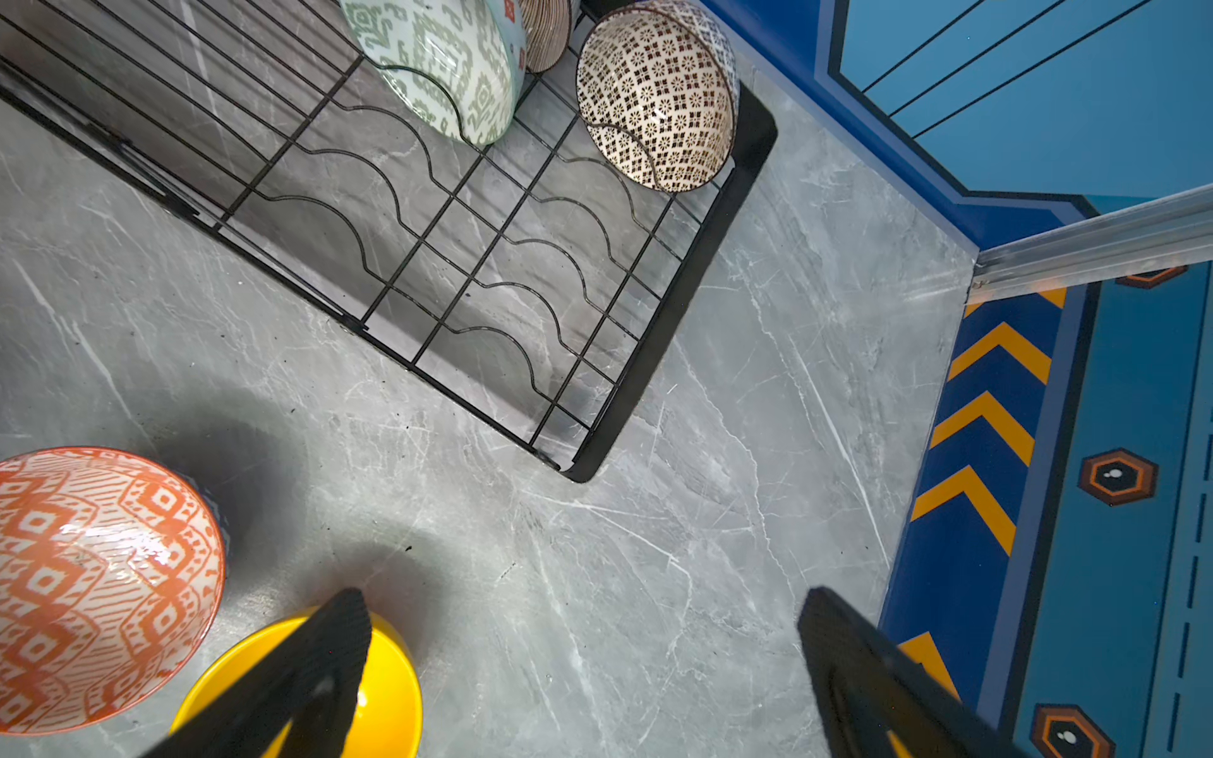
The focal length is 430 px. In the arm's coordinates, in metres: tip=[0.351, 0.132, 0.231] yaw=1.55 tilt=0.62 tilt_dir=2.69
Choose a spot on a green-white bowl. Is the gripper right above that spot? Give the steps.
Green-white bowl: pixel (439, 67)
Going straight down, the gripper lands at: (498, 472)
Offset right in the picture ~ -0.044 m
Offset up in the picture ~ 0.258 m
Picture right, in the arm's axes = (cos(yaw), sin(yaw)) = (cos(1.55), sin(1.55)) = (0.021, 1.000)
Picture up, in the arm's axes = (-sin(yaw), cos(yaw)) = (-1.000, 0.021)
Move = offset right * picture right + offset up * picture up = -0.044 * (0.021, 1.000) + 0.258 * (-1.000, 0.021) = (-0.259, -0.039) m
New position = tip + move = (0.351, 0.132) + (-0.259, -0.039) = (0.092, 0.093) m
Distance to move = sqrt((-0.259)**2 + (-0.039)**2) = 0.262 m
Lined up (within 0.02 m)? 0.262 >= 0.02, so no
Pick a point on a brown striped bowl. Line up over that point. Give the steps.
Brown striped bowl: pixel (543, 25)
Going straight down, the gripper lands at: (498, 472)
Offset right in the picture ~ 0.017 m
Offset up in the picture ~ 0.257 m
Picture right, in the arm's axes = (cos(yaw), sin(yaw)) = (cos(1.55), sin(1.55)) = (0.021, 1.000)
Picture up, in the arm's axes = (-sin(yaw), cos(yaw)) = (-1.000, 0.021)
Move = offset right * picture right + offset up * picture up = 0.017 * (0.021, 1.000) + 0.257 * (-1.000, 0.021) = (-0.257, 0.022) m
New position = tip + move = (0.351, 0.132) + (-0.257, 0.022) = (0.094, 0.154) m
Distance to move = sqrt((-0.257)**2 + 0.022**2) = 0.258 m
Lined up before the move (within 0.02 m)? 0.258 >= 0.02, so no
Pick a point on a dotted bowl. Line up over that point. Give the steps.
Dotted bowl: pixel (657, 100)
Going straight down, the gripper lands at: (498, 472)
Offset right in the picture ~ 0.112 m
Offset up in the picture ~ 0.260 m
Picture right, in the arm's axes = (cos(yaw), sin(yaw)) = (cos(1.55), sin(1.55)) = (0.021, 1.000)
Picture up, in the arm's axes = (-sin(yaw), cos(yaw)) = (-1.000, 0.021)
Move = offset right * picture right + offset up * picture up = 0.112 * (0.021, 1.000) + 0.260 * (-1.000, 0.021) = (-0.258, 0.117) m
New position = tip + move = (0.351, 0.132) + (-0.258, 0.117) = (0.093, 0.249) m
Distance to move = sqrt((-0.258)**2 + 0.117**2) = 0.283 m
Lined up before the move (within 0.02 m)? 0.283 >= 0.02, so no
